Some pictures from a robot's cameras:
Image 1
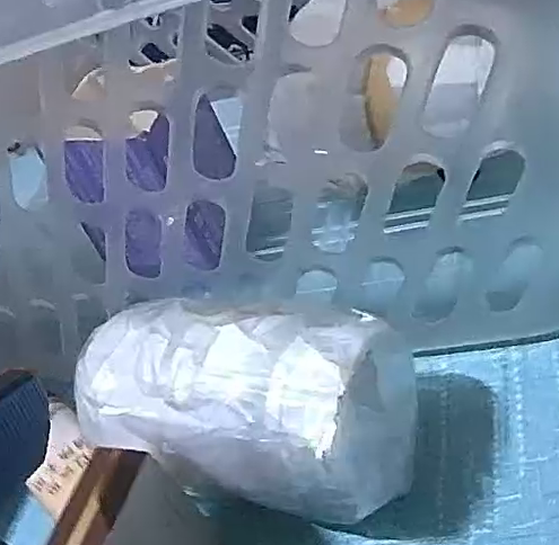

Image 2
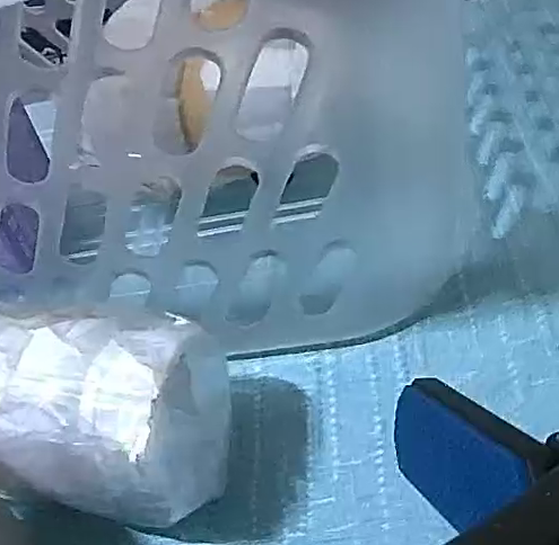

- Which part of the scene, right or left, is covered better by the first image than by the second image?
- left
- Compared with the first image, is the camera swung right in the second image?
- yes
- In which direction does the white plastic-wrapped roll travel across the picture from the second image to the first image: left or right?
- right
